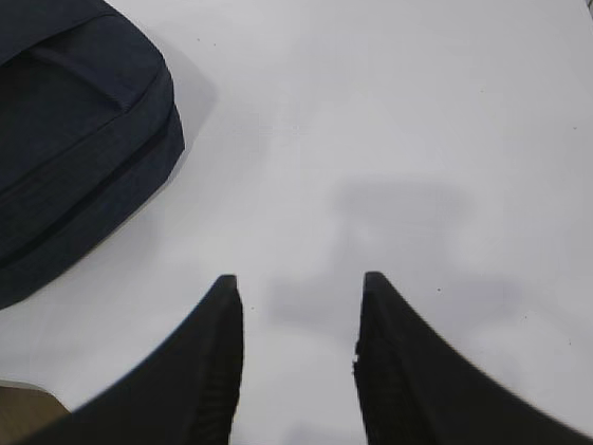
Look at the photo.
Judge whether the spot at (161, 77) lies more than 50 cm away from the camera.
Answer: No.
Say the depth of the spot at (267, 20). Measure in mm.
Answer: The camera is 571 mm from the spot at (267, 20).
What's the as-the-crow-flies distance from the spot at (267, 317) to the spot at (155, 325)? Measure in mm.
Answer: Close to 81 mm.
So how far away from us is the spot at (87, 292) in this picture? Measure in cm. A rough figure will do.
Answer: Estimated at 40 cm.
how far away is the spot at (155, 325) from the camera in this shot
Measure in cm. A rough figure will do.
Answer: Around 38 cm.
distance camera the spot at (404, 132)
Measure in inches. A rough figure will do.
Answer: The camera is 19 in from the spot at (404, 132).
